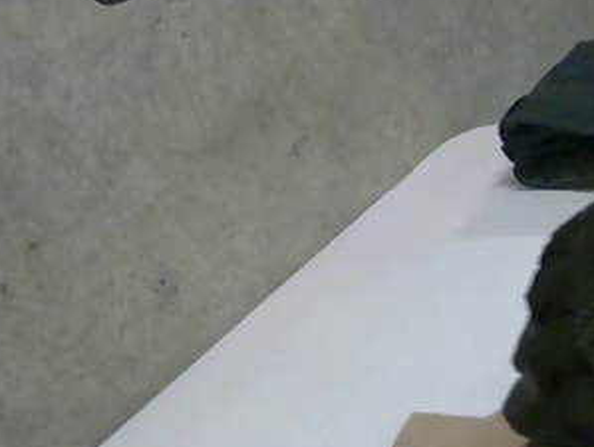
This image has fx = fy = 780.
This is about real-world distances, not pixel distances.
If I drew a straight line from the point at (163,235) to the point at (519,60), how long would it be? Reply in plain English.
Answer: I'd say 61.9 centimetres.
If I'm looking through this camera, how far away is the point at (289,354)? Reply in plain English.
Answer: It's roughly 65.2 centimetres from the lens.
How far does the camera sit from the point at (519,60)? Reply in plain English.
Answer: It's 109.4 centimetres away.
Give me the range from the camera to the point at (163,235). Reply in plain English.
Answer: 73.9 centimetres, roughly.
